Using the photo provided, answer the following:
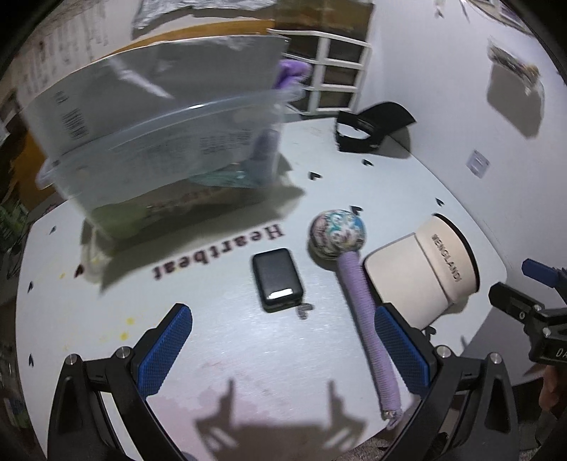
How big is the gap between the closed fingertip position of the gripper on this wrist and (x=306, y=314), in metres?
0.17

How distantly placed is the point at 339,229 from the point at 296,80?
0.20 m

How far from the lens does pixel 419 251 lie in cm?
26.9

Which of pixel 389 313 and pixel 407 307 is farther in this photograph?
pixel 407 307

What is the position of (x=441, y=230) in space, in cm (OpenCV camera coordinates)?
(23.4, -1.8, 25.6)

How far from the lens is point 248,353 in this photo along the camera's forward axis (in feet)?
0.82

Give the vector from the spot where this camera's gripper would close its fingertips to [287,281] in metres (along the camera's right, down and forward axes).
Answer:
(0.007, 0.016, 0.150)

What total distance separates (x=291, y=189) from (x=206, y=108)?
0.24m

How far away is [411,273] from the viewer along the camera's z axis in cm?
25.6

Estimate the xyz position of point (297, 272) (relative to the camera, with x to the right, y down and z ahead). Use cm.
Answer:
(2.2, 4.0, 29.3)

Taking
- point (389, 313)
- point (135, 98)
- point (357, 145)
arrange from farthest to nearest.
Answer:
point (357, 145) → point (135, 98) → point (389, 313)

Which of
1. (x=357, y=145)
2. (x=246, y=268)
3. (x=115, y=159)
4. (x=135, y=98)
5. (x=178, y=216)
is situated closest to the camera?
(x=135, y=98)

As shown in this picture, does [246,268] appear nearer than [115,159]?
No

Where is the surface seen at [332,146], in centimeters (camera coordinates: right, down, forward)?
(13.0, -24.9, 51.2)

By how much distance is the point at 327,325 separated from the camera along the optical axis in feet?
0.90

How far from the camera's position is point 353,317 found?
281 mm

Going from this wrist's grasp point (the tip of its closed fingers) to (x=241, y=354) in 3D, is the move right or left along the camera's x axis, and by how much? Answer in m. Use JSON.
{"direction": "left", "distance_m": 0.051}

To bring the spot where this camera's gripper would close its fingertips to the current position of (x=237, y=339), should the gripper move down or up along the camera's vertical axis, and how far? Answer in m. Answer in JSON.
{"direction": "down", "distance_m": 0.090}

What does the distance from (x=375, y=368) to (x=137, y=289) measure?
360 mm

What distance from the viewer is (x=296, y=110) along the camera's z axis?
62.0cm

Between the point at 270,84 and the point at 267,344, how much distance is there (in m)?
0.31

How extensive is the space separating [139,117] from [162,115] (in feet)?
0.09

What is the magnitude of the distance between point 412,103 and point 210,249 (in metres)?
0.65

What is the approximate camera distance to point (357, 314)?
262 mm

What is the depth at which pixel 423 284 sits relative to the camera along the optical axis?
0.807ft

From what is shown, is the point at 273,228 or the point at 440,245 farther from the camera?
the point at 273,228

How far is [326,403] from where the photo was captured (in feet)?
0.70
